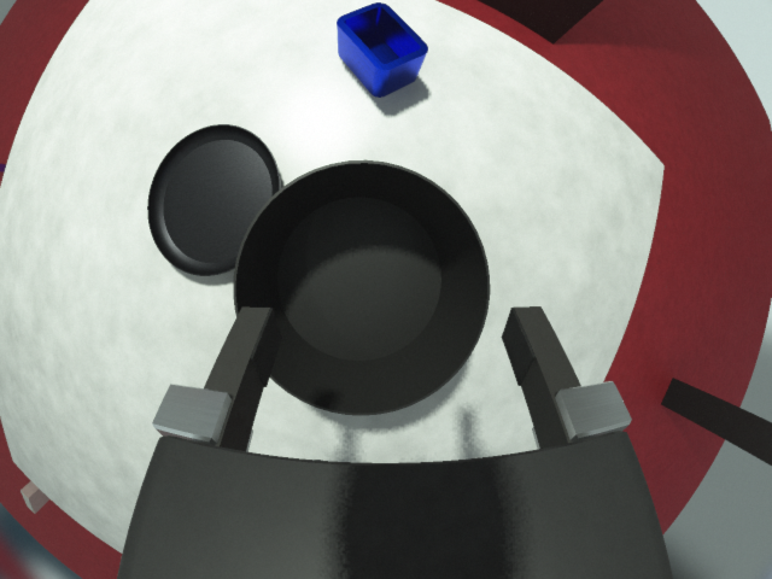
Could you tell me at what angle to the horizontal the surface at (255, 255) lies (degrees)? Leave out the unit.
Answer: 88
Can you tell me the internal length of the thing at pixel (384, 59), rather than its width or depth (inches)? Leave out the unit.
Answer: 3
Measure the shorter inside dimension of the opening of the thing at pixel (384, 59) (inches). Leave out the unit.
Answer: 2
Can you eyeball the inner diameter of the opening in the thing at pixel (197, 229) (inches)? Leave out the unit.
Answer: 6
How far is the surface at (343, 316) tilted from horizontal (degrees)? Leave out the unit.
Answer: 0
